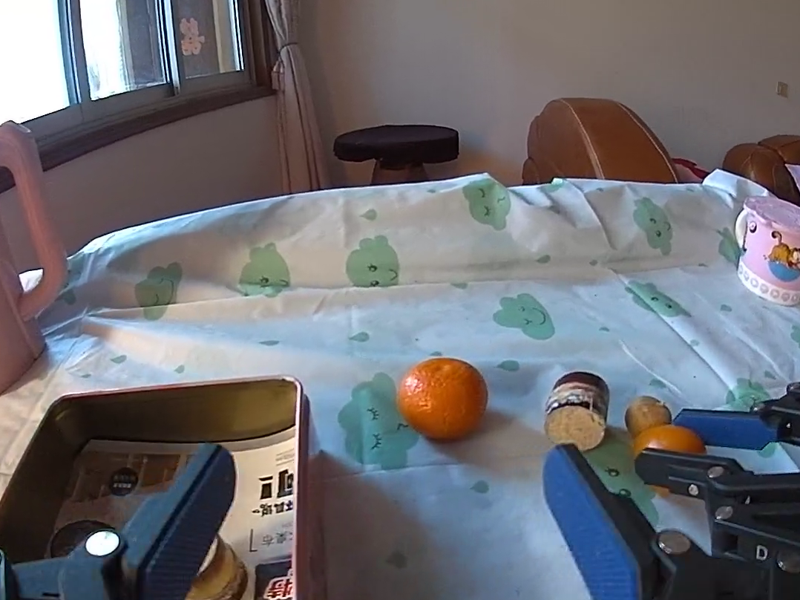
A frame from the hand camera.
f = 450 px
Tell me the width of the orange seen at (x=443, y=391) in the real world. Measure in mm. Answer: about 46 mm
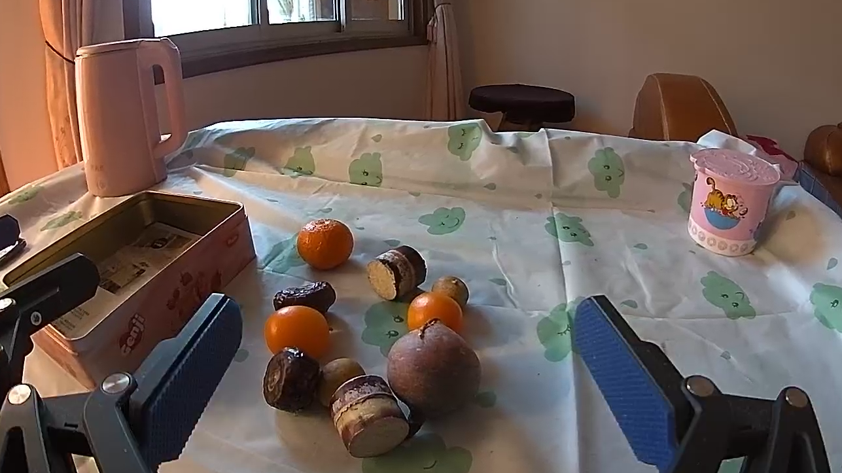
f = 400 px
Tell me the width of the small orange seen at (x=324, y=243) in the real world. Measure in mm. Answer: about 43 mm
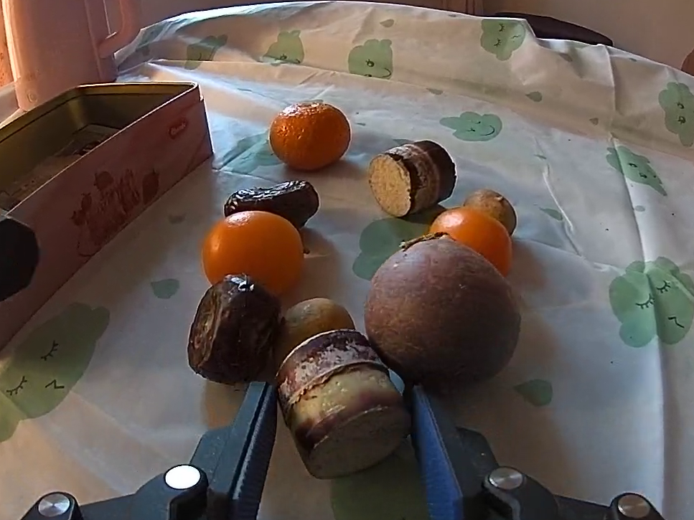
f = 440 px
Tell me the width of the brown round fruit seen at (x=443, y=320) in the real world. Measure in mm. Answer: about 45 mm
